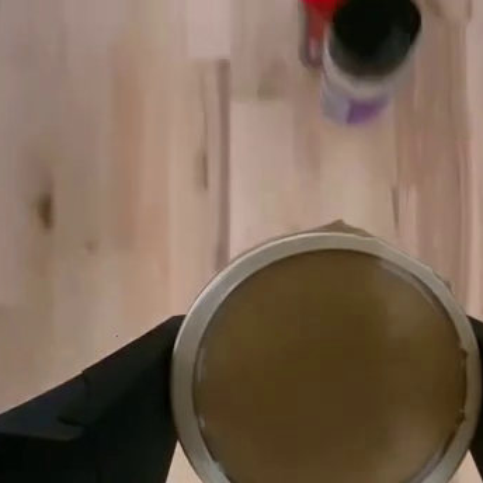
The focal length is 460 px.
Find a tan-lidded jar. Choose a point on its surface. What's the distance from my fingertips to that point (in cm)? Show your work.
Where the fingertips would meet: at (320, 336), depth ≈ 11.0 cm
Tan-lidded jar: at (325, 368), depth ≈ 8.5 cm
Forward = object depth − fingertip depth = 8.5 − 11.0 = -2.5 cm
Right of the fingertips ≈ -0.1 cm
Down from the fingertips ≈ 0.2 cm
Total distance = √(forward² + right² + down²) = √((-2.5)² + (-0.1)² + 0.2²) = 2.5 cm
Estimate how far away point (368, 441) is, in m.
0.085
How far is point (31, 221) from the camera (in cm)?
33.5
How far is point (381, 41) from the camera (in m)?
0.219
